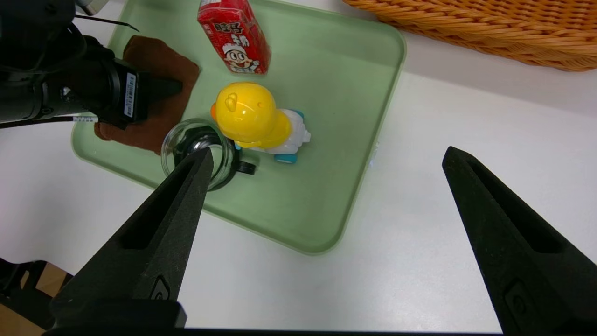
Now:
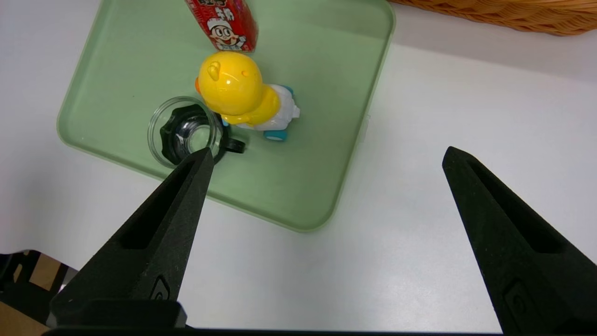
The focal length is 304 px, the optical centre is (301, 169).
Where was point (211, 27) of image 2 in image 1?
[225, 51]
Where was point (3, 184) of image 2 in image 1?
[16, 195]
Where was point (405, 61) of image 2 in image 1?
[414, 90]
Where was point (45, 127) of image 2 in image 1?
[59, 140]
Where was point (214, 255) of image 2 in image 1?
[222, 273]
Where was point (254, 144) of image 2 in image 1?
[265, 165]
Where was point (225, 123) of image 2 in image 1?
[237, 147]
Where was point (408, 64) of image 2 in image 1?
[417, 93]
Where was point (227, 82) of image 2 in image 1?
[243, 112]
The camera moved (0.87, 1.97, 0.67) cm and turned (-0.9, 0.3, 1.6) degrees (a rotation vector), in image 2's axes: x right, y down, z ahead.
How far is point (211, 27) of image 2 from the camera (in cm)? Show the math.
Same point in image 1: (225, 51)
Lens distortion: small
Corrected for the turn = (225, 51) rotated by (0.9, -0.3, -1.6) degrees = (219, 48)
Parallax in y = 48 − 27 = 21 px
Pixels from centre = 48 − 169 = -121 px
Depth = (focal length × move down − pixels from centre × move ahead) / parallax = (304 × 1.97 − (-121) × 0.67) / 21 = (598.88 − (-81.07)) / 21 = 679.95 / 21 = 32.4 cm
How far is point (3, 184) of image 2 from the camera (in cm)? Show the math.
Same point in image 1: (16, 195)
Lens distortion: small
Corrected for the turn = (16, 195) rotated by (0.9, -0.3, -1.6) degrees = (14, 198)
Parallax in y = 198 − 184 = 14 px
Pixels from centre = 198 − 169 = 29 px
Depth = (focal length × move down − pixels from centre × move ahead) / parallax = (304 × 1.97 − 29 × 0.67) / 14 = (598.88 − 19.43) / 14 = 579.45 / 14 = 41.4 cm
